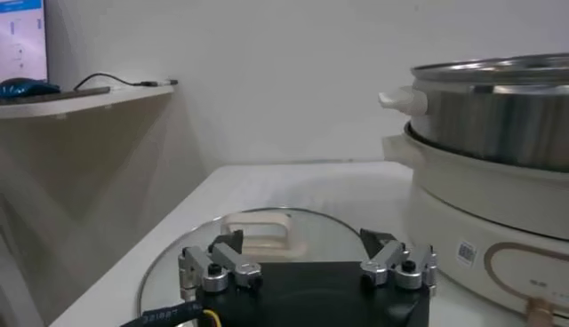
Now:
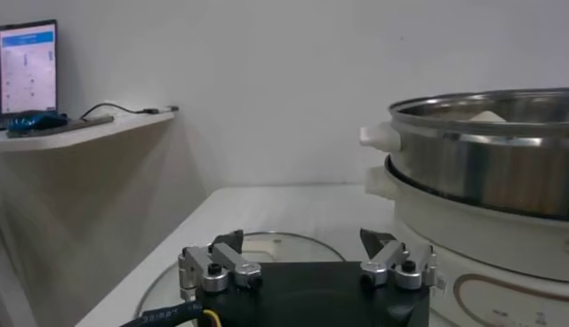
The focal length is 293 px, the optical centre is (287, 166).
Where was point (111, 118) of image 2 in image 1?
[107, 89]
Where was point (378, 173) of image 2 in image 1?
[396, 141]
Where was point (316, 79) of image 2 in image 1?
[324, 50]
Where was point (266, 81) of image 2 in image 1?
[270, 52]
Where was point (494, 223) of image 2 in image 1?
[537, 184]
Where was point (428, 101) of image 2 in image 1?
[449, 65]
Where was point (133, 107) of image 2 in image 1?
[130, 79]
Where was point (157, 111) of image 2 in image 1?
[156, 84]
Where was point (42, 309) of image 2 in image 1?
[40, 291]
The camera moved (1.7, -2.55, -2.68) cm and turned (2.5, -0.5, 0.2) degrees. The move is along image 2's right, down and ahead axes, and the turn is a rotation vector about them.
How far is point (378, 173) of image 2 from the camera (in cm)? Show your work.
Same point in image 1: (396, 141)
Lens distortion: small
Corrected for the turn = (396, 141) rotated by (-2.5, 0.5, -0.2) degrees = (399, 153)
Disparity in x = 399 - 378 = 21 px
Pixels from centre = 399 - 287 = 112 px
Depth = (focal length * move right - pixels from centre * move ahead) / disparity = (293 * 1.7 - 112 * (-2.68)) / 21 = (498.1 - (-300.16)) / 21 = 798.26 / 21 = 38.0 cm
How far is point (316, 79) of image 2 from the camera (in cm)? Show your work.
Same point in image 1: (324, 50)
Lens distortion: small
Corrected for the turn = (324, 50) rotated by (-2.5, 0.5, -0.2) degrees = (326, 64)
Disparity in y = 64 - 79 = -15 px
Pixels from centre = 64 - 166 = -102 px
Depth = (focal length * move down - pixels from centre * move ahead) / disparity = (293 * (-2.55) - (-102) * (-2.68)) / (-15) = (-747.15 - 273.36) / (-15) = -1020.51 / (-15) = 68.0 cm
